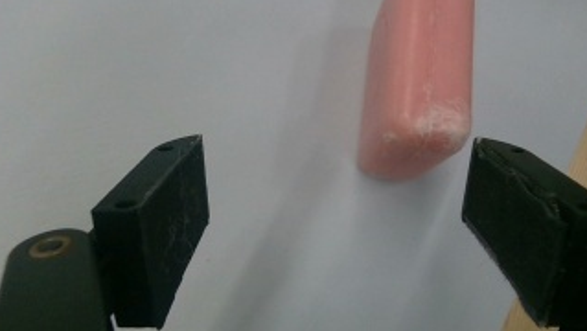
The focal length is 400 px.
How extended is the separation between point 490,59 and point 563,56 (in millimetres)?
40

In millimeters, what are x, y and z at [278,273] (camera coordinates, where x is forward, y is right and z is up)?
(163, -6, -44)

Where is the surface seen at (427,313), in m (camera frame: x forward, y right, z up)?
(0.161, 0.055, -0.061)

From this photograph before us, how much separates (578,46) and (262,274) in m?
0.194

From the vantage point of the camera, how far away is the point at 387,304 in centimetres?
16.1

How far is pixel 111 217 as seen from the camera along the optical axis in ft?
0.241

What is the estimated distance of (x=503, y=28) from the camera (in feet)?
0.653

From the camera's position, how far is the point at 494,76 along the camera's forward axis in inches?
7.54

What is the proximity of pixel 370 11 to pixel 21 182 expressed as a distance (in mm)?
175

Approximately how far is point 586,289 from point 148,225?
0.273 ft

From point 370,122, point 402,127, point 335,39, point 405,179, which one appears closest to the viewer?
point 402,127

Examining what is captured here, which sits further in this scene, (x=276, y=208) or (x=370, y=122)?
(x=276, y=208)

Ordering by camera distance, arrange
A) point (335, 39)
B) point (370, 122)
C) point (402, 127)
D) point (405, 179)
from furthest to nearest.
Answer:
point (335, 39) → point (405, 179) → point (370, 122) → point (402, 127)

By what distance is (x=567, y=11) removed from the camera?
0.667 ft

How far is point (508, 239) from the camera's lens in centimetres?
8.6

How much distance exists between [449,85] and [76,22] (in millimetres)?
168

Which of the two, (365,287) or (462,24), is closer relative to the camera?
(462,24)

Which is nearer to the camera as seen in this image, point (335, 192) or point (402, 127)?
point (402, 127)

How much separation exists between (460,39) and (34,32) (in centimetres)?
18.4

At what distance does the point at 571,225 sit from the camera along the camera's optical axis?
6.9 cm

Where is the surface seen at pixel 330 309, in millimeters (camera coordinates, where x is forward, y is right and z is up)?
(160, 15, -58)

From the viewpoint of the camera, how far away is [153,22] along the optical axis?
0.191 metres

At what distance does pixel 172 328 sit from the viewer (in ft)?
0.511
